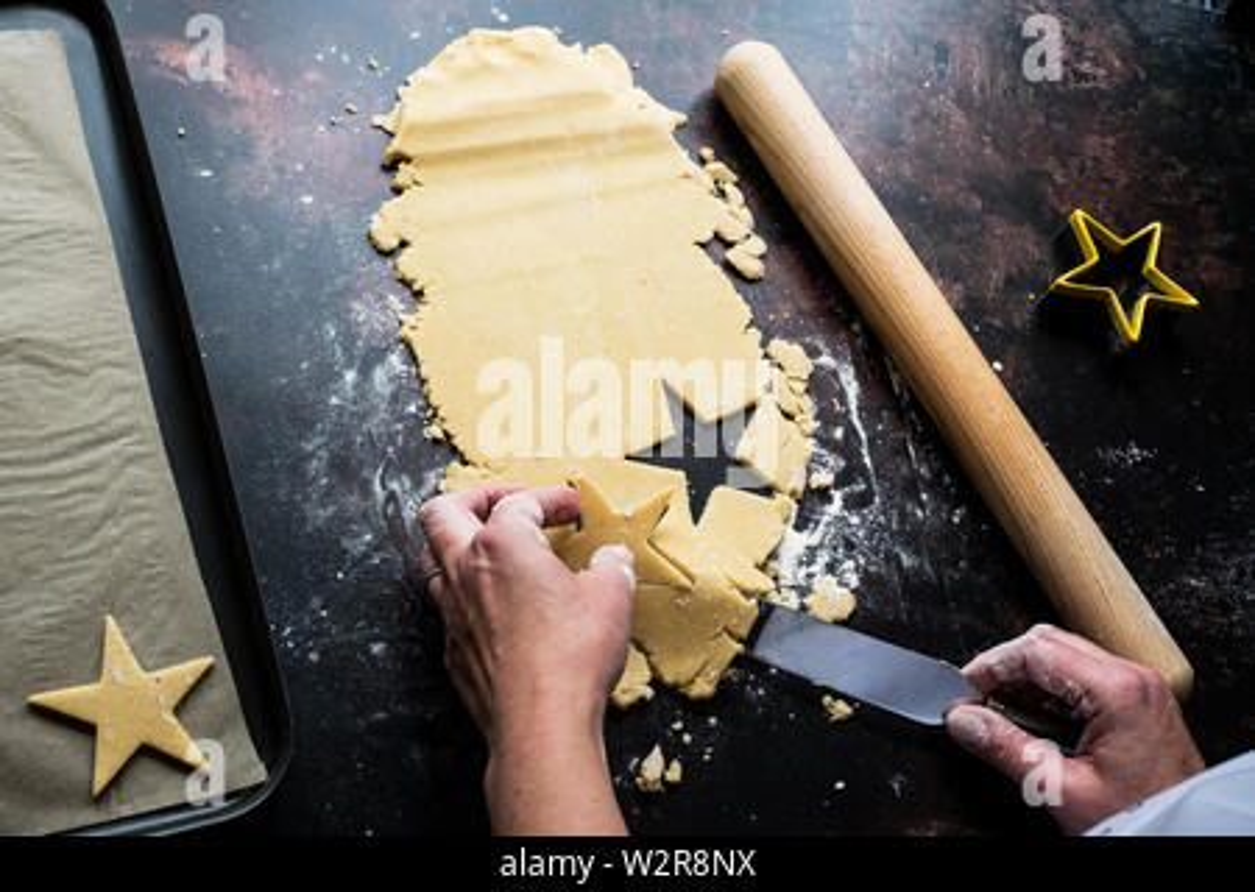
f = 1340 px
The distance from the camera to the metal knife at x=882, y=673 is 66.4 cm.
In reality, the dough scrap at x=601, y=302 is 19.8 cm wide.
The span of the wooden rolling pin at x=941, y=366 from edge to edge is 4.0 cm.
